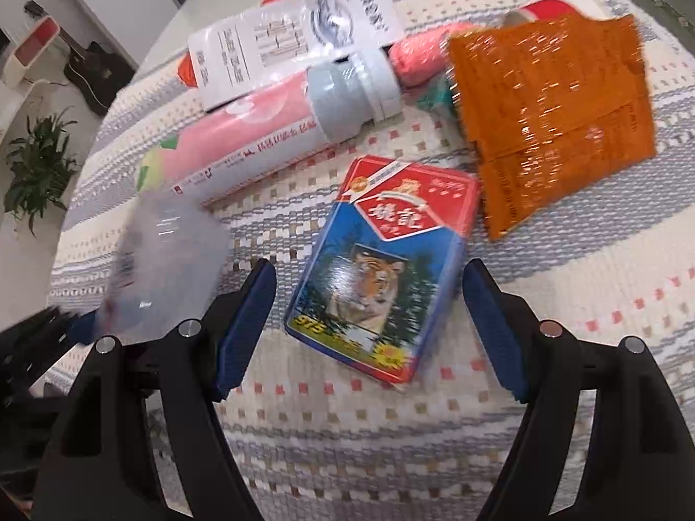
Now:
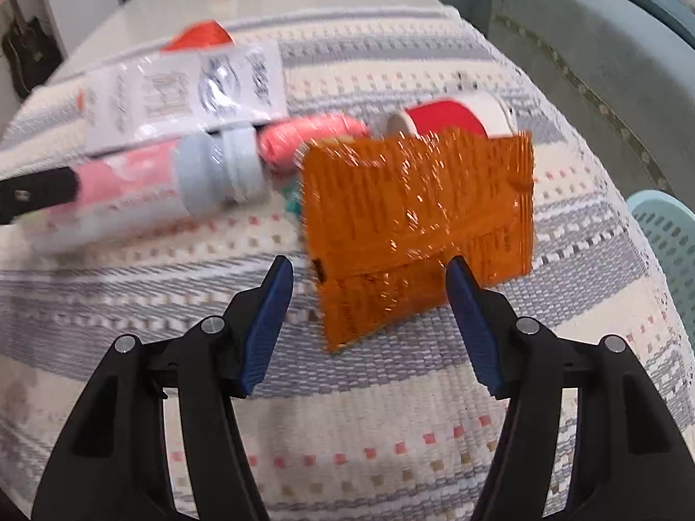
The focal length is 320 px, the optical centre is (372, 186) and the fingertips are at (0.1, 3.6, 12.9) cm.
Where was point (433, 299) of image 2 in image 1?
[579, 180]
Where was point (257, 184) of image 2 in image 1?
[394, 98]
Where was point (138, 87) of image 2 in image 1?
[248, 36]
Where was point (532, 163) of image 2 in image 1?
[641, 45]
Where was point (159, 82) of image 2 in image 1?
[268, 28]
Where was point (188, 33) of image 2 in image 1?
out of view
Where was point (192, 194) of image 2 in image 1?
[332, 120]
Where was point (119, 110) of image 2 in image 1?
[232, 62]
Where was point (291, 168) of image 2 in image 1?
[426, 76]
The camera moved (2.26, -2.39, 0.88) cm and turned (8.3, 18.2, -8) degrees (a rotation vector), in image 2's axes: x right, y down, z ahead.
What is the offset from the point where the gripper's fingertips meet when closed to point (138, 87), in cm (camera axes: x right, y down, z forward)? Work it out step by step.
In image 1: (248, 36)
Lens distortion: significant, but it mostly cancels in the depth
Corrected for the turn = (248, 36) rotated by (-8.3, -18.2, 8) degrees = (148, 43)
Disparity in y = 43 - 87 = -44 px
Pixels from centre = 43 - 186 = -143 px
Depth = (focal length * move down - pixels from centre * move ahead) / disparity = (320 * (-2.39) - (-143) * 0.88) / (-44) = (-764.8 - (-125.84)) / (-44) = -638.96 / (-44) = 14.5 cm
Right of the camera ~ -13.9 cm
Down from the camera ~ -5.9 cm
Offset = (right, down, depth) - fingertips = (-13.9, -5.9, 14.5) - (0.1, 3.6, 12.9) = (-14.0, -9.5, 1.6) cm
Would closing now pinch that exact spot? no
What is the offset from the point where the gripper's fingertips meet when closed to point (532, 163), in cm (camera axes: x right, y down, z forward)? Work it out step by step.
In image 1: (641, 45)
Lens distortion: too large to triangulate
Depth by eye ~ 13.9 cm
Right of the camera ~ 7.7 cm
Down from the camera ~ -1.1 cm
Offset = (right, down, depth) - fingertips = (7.7, -1.1, 13.9) - (0.1, 3.6, 12.9) = (7.6, -4.7, 1.0) cm
Would closing now pinch that exact spot? no
